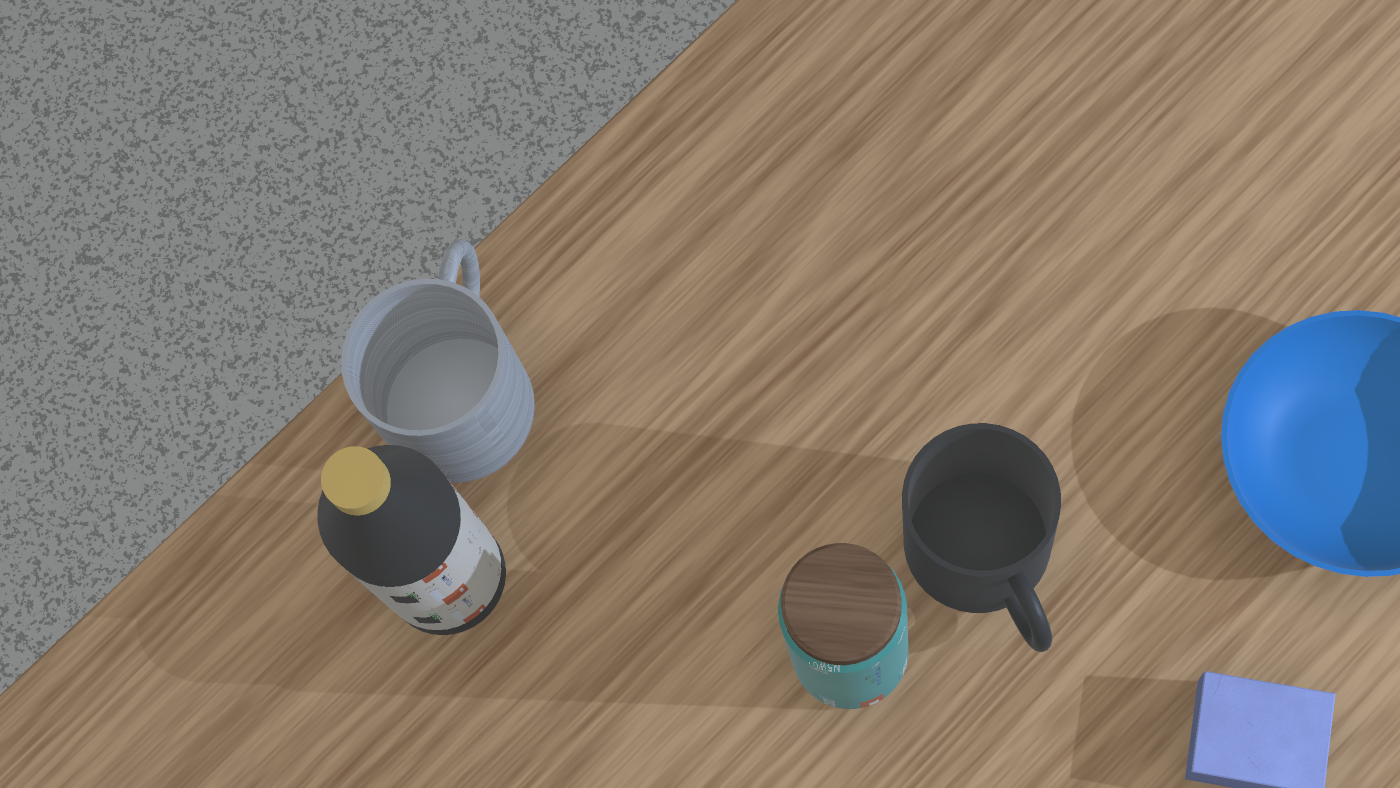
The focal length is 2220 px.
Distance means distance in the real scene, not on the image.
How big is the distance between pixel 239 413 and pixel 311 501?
79.7 centimetres

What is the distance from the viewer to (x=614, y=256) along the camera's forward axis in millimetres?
1275

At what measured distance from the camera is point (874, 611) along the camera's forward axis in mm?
1062

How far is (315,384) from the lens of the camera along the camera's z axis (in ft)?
6.631

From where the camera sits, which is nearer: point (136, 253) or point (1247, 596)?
point (1247, 596)

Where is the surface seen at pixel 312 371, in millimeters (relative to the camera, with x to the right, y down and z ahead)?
(-354, -21, 2025)

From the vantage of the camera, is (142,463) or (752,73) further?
(142,463)

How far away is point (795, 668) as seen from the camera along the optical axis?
1153 mm

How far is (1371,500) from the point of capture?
118.7cm

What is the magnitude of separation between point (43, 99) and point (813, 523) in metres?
1.204

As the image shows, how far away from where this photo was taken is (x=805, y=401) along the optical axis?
1239 mm

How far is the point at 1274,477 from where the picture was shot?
1.194m

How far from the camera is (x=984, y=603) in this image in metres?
1.170

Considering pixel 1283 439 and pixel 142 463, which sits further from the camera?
pixel 142 463

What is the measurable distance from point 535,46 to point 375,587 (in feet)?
3.545

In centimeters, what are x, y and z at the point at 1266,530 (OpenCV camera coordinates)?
(29.5, 7.1, 115.2)

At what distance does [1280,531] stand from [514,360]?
0.417 metres
